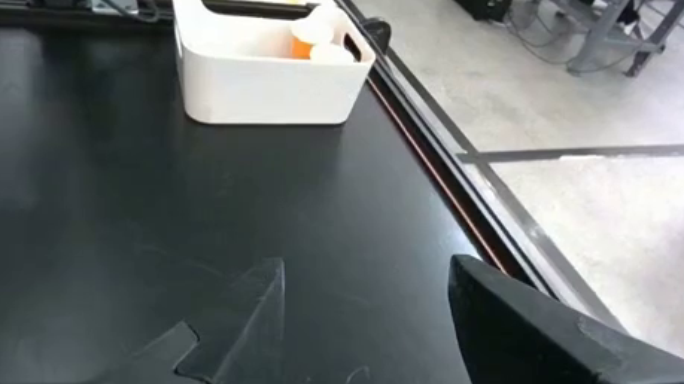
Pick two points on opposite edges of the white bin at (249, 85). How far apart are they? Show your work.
True size: about 18.6 cm
Edge pixels: (178, 57), (372, 65)
Size in the image = sqrt((372 - 178)^2 + (65 - 57)^2) = 194 px
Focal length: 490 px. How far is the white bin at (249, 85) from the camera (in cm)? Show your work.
Depth = focal length * true size / size in the image = 490 * 18.6 / 194 = 47.0 cm
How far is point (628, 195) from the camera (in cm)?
220.6
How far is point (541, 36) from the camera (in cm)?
345.4
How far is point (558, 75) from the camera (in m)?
3.046
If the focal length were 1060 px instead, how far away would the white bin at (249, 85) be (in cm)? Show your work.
Depth = focal length * true size / size in the image = 1060 * 18.6 / 194 = 101.6 cm
